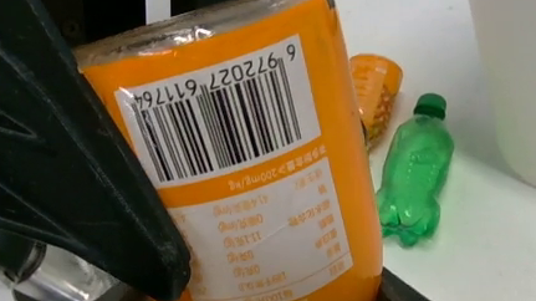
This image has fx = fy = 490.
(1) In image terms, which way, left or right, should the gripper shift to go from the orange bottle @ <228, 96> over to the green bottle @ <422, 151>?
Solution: right
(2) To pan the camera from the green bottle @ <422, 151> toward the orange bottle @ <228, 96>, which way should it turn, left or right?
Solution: left
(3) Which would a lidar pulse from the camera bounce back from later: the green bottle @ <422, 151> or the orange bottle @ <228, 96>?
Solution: the green bottle
